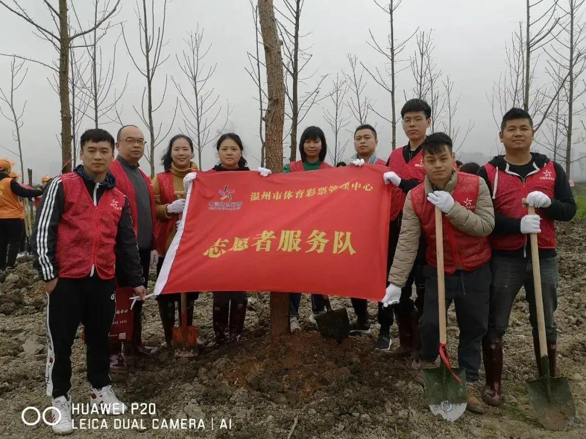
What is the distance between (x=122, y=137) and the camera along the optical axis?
3.72 meters

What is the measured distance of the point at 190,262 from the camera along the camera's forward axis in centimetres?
351

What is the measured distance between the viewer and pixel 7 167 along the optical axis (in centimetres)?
806

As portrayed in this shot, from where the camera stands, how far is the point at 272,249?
11.0ft

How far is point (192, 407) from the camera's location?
2973mm

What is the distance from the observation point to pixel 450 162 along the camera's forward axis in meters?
2.96

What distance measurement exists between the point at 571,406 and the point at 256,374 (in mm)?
2314

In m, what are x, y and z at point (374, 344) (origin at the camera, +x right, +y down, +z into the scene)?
(0.85, 1.30, 4.09)

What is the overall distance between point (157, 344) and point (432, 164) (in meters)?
3.39

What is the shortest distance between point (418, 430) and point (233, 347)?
1844 mm

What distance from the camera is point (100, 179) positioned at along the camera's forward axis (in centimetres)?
299

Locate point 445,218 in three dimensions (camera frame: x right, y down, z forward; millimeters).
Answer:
(1163, -10, 2998)

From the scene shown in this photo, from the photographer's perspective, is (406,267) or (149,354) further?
(149,354)

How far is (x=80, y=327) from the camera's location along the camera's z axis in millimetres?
5148

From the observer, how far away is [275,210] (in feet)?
11.9

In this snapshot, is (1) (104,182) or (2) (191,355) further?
(2) (191,355)

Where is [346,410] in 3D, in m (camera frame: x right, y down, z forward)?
(0.40, 1.42, 2.93)

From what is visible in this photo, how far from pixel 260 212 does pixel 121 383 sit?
1.94m

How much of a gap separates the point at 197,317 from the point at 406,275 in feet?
10.7

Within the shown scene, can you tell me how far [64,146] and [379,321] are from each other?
3.87 m

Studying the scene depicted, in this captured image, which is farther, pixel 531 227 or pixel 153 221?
pixel 153 221
